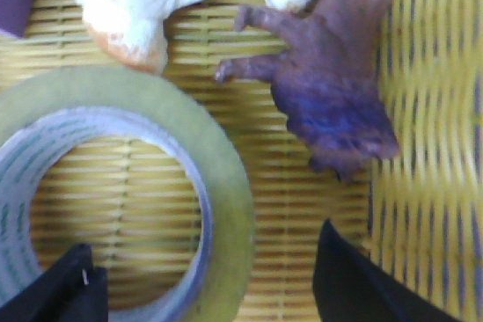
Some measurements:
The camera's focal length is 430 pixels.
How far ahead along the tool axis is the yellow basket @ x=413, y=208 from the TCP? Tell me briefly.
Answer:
Approx. 5 centimeters.
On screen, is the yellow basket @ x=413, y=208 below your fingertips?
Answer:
No.
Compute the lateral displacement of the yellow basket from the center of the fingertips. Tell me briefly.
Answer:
Around 8 centimeters right.
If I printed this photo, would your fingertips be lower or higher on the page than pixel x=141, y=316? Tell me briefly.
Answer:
In the photo, the fingertips appear higher than pixel x=141, y=316.
